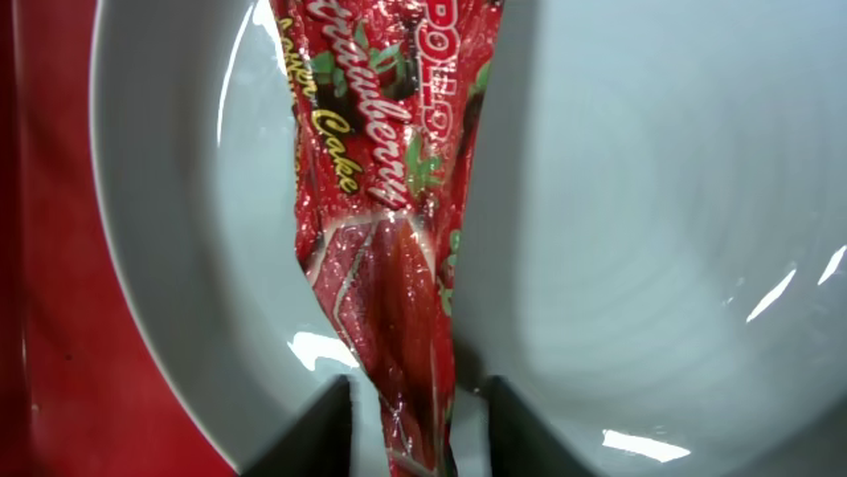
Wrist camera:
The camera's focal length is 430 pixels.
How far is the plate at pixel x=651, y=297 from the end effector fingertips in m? 0.05 meters
